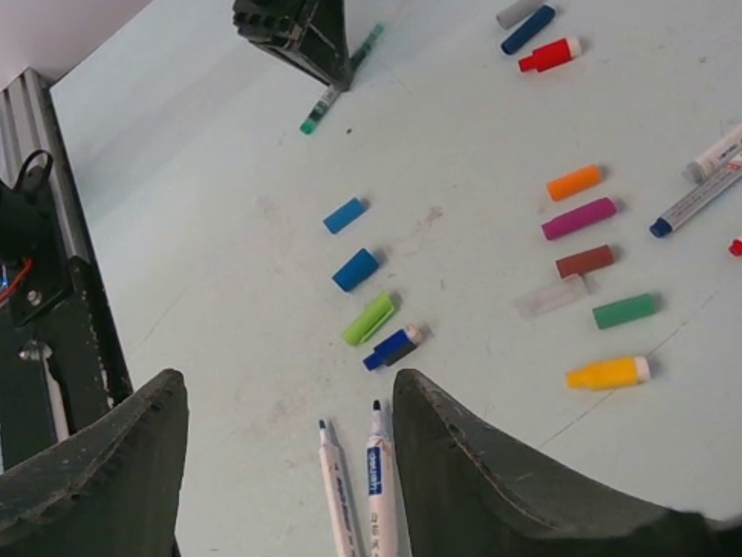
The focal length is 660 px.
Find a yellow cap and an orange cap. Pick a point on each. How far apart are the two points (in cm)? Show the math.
Yellow cap: at (617, 372), depth ≈ 34.4 cm
Orange cap: at (585, 176), depth ≈ 40.3 cm
Offset in the image plane ≈ 11.5 cm
Depth offset = 40.3 − 34.4 = 5.9 cm
Distance = √(offset in the image plane² + depth offset²) = √(11.5² + 5.9²) = 12.9 cm
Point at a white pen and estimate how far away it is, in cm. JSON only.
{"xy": [328, 455], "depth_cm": 40.7}
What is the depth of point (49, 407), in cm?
55.4
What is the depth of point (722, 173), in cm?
36.4
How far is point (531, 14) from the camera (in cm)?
48.7
